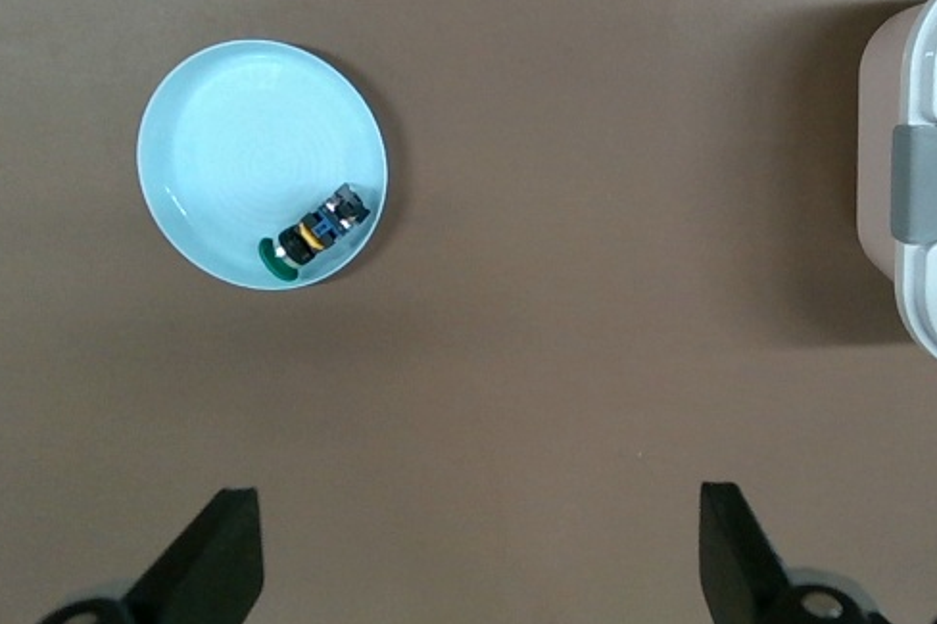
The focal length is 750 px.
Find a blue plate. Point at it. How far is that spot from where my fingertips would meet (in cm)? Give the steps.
Where the fingertips would meet: at (485, 498), depth ≈ 16.4 cm
Blue plate: at (254, 131), depth ≈ 55.5 cm
Forward = object depth - fingertip depth = 55.5 - 16.4 = 39.1 cm
Right of the fingertips ≈ -19.7 cm
Down from the fingertips ≈ -12.7 cm
Distance = sqrt(forward^2 + right^2 + down^2) = sqrt(39.1^2 + (-19.7)^2 + (-12.7)^2) = 45.6 cm
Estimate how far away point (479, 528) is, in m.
0.621
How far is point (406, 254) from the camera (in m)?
0.572
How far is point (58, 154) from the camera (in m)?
0.566
